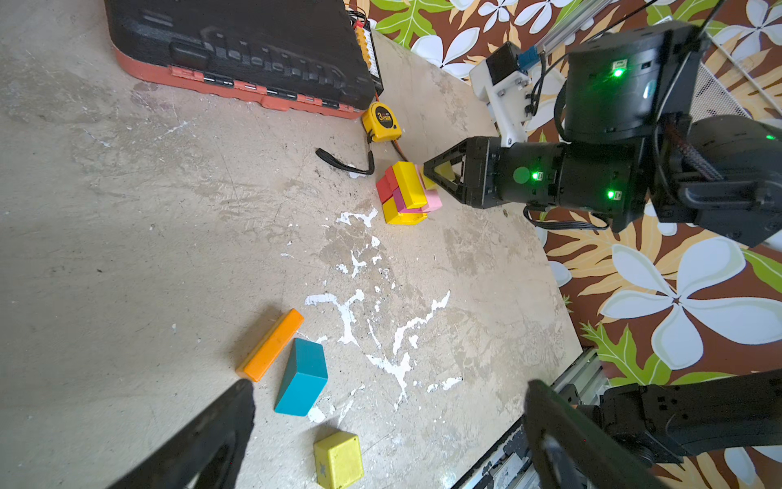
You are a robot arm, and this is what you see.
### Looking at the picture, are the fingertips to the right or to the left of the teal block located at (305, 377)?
right

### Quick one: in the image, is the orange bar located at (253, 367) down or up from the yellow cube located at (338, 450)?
up

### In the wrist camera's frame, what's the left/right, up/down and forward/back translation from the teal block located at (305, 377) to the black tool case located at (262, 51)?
2.3 in left, 11.3 in up, 1.8 in forward

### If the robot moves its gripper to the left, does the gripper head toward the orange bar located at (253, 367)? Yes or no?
yes

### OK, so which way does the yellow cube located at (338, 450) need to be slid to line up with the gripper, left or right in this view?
right

